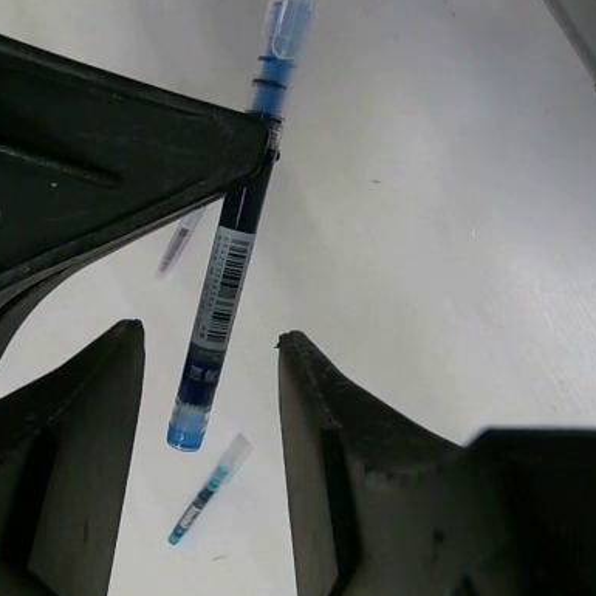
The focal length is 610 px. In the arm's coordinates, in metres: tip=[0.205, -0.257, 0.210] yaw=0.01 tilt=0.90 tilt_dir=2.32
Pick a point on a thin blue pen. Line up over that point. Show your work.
Thin blue pen: at (186, 424)
Where the gripper would land: (207, 339)
Error right in the picture ≈ -0.001 m
Error up in the picture ≈ -0.021 m
Picture right, in the arm's axes = (cos(yaw), sin(yaw)) = (cos(0.01), sin(0.01)) = (1.000, 0.010)
Picture up, in the arm's axes = (-sin(yaw), cos(yaw)) = (-0.010, 1.000)
Move = error right × picture right + error up × picture up = -0.001 × (1.000, 0.010) + (-0.021) × (-0.010, 1.000) = (-0.001, -0.021) m
Target = tip + move = (0.205, -0.257) + (-0.001, -0.021) = (0.204, -0.278) m
Length of the move = √((-0.001)² + (-0.021)²) = 0.021 m
Lined up before the move (within 0.02 m)? 0.021 ≥ 0.02, so no
